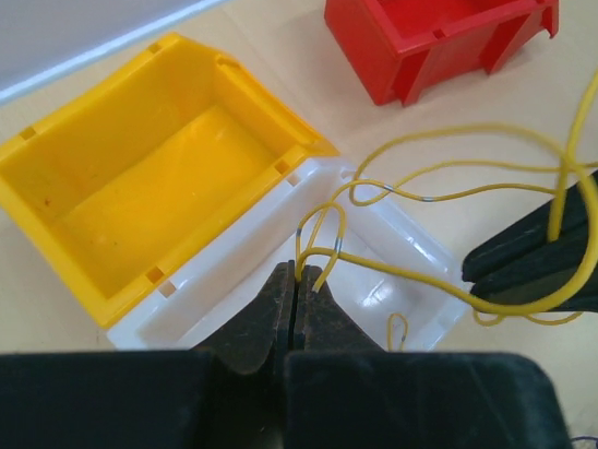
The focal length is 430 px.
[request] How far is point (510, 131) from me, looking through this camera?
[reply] approximately 35.3 centimeters
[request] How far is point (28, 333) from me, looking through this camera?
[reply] approximately 27.9 centimeters
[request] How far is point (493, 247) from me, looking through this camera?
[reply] approximately 10.1 centimeters
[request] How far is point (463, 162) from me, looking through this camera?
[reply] approximately 33.8 centimeters
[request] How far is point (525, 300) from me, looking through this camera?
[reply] approximately 10.1 centimeters
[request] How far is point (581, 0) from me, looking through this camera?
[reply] approximately 41.1 centimeters
